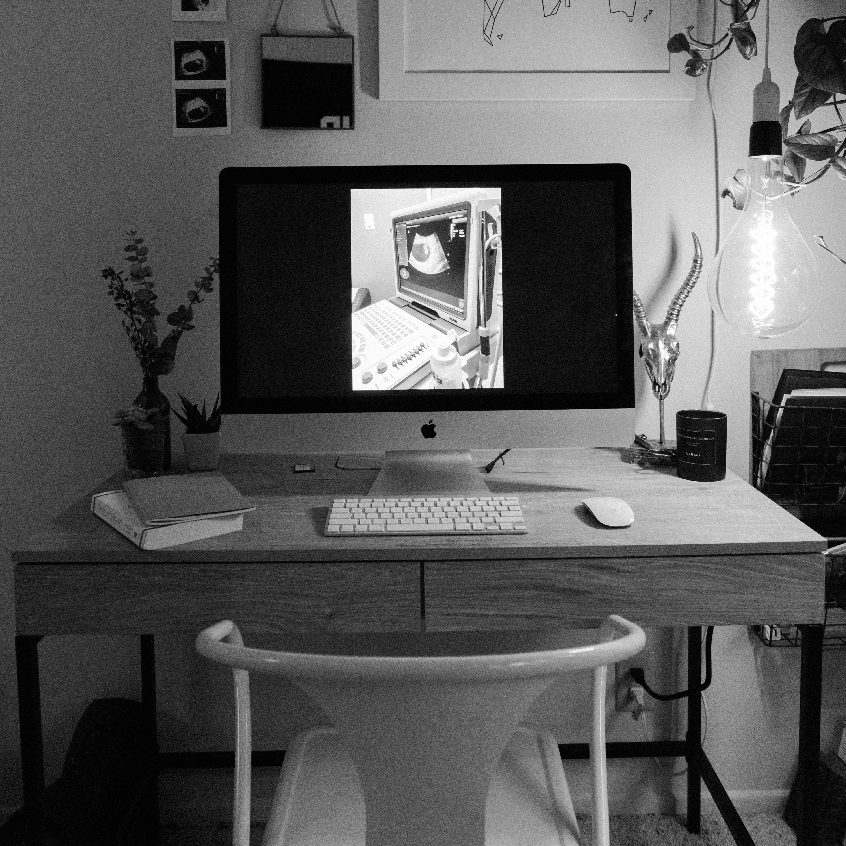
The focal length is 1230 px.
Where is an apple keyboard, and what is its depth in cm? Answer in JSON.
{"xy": [425, 516], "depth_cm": 174.5}
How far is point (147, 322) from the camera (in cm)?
198.2
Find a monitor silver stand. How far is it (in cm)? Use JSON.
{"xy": [428, 474], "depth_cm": 192.6}
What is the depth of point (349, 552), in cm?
167.5
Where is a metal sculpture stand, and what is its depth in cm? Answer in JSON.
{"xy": [661, 363], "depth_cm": 209.6}
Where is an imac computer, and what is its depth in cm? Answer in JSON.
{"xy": [426, 313], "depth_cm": 189.4}
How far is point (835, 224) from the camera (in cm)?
219.6
